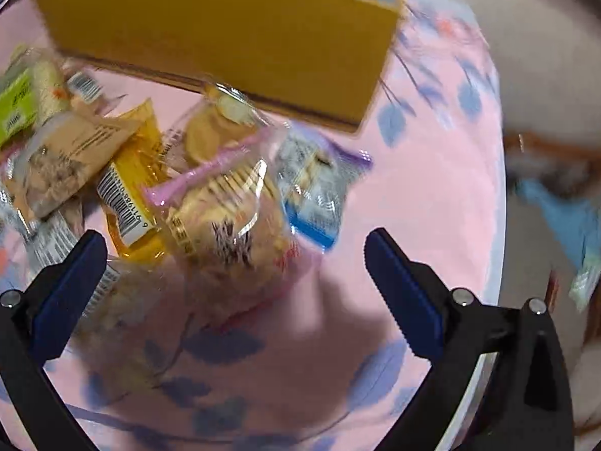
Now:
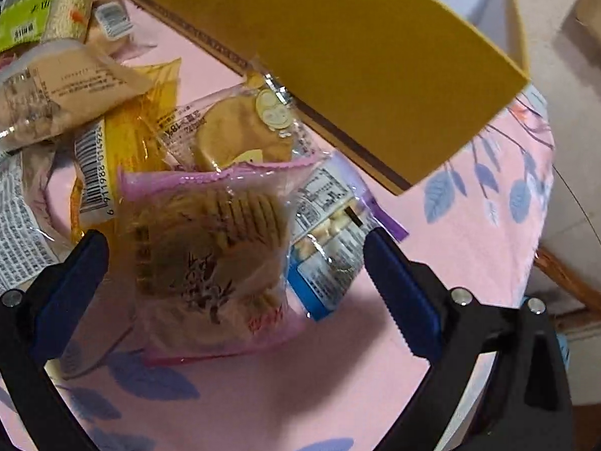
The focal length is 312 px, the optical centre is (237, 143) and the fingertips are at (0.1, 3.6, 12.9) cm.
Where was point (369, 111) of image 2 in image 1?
[302, 81]
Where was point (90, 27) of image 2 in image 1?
[70, 98]
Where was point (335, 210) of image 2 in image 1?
[308, 163]
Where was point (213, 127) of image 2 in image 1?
[194, 137]
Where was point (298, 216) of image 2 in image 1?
[281, 177]
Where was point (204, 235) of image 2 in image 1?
[218, 207]
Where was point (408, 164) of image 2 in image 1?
[350, 108]
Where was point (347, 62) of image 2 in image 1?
[270, 53]
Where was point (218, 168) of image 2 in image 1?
[208, 162]
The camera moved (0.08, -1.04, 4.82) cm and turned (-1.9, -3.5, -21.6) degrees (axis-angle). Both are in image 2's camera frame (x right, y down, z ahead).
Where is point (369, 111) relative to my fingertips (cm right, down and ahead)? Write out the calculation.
Match in image 1: (302, 81)
Lens distortion: too large to triangulate
Depth ≈ 15.6 cm
Right of the camera ≈ 7.1 cm
Down from the camera ≈ -1.7 cm
From the fingertips = (right, down, depth) - fingertips = (7.1, -1.7, 15.6) - (0.1, 3.6, 12.9) = (7.0, -5.3, 2.7) cm
Between the fingers? no
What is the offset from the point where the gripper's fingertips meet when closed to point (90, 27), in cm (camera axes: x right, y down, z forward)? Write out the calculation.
Match in image 1: (70, 98)
Lens distortion: noticeable, but triangulation still works here
With the camera's turn undone = (70, 98) rotated by (1.9, 3.5, 21.6) degrees = (121, 35)
Shift in x = 121 - 90 = 31 px
Pixels from centre = 121 - 237 = -116 px
Depth = (focal length * move right - pixels from centre * move ahead) / shift = (312 * 0.08 - (-116) * 4.82) / 31 = (24.96 - (-559.12)) / 31 = 584.08 / 31 = 18.8 cm
Right of the camera ≈ -10.2 cm
Down from the camera ≈ -8.1 cm
From the fingertips = (right, down, depth) - fingertips = (-10.2, -8.1, 18.8) - (0.1, 3.6, 12.9) = (-10.3, -11.7, 5.9) cm
Between the fingers? no
